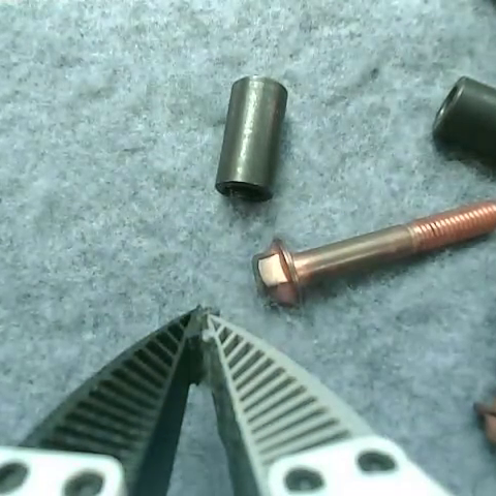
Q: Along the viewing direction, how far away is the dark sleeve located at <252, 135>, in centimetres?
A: Approx. 13.6 centimetres.
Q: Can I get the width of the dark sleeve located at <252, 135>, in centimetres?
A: Approx. 1.7 centimetres.
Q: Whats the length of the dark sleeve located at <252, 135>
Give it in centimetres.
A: Approx. 3.6 centimetres.
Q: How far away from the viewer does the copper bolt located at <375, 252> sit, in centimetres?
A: Approx. 13.3 centimetres.
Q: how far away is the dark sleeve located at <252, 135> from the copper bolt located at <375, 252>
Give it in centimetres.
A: Approx. 4.9 centimetres.
